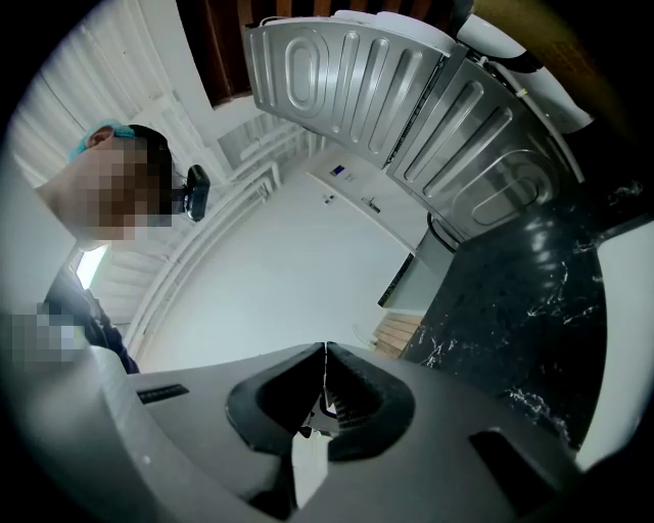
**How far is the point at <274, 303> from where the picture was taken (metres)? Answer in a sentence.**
Looking through the camera, the point at <274, 303> is about 1.784 m away.

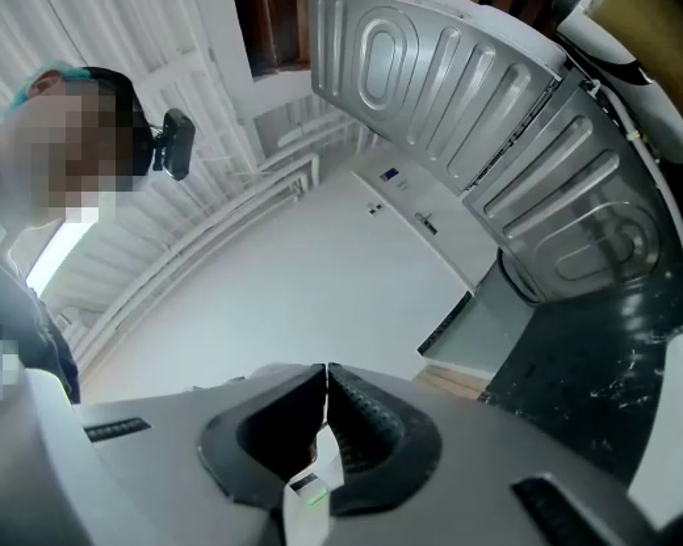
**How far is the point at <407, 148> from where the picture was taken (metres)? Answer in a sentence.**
Looking through the camera, the point at <407, 148> is about 0.629 m away.

